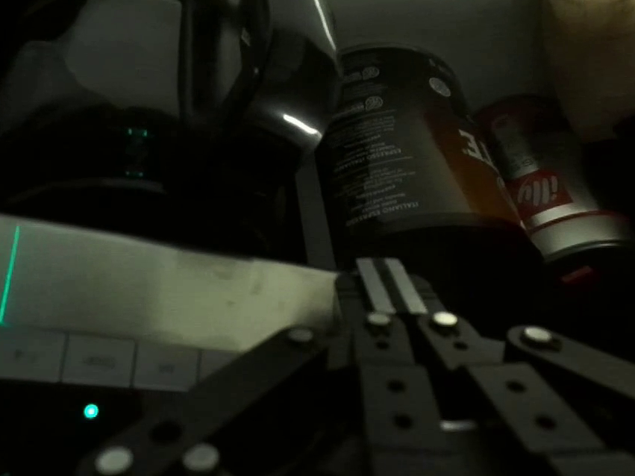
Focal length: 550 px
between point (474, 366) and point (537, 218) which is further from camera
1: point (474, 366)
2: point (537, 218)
2
